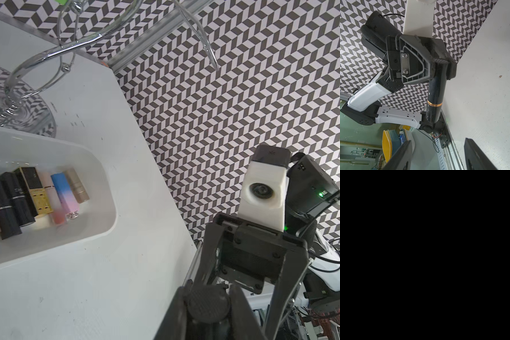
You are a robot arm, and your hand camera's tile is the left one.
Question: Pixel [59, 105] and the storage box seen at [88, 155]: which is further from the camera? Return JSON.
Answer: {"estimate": "pixel [59, 105]"}

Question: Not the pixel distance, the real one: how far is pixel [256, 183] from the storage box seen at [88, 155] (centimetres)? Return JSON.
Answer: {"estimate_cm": 36.1}

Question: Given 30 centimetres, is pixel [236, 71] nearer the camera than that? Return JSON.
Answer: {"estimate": false}

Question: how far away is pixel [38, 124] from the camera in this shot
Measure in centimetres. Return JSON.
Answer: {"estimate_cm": 40.8}

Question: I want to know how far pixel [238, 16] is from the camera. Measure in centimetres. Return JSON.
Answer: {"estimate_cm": 62.3}

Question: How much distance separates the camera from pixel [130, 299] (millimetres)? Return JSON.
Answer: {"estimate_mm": 425}

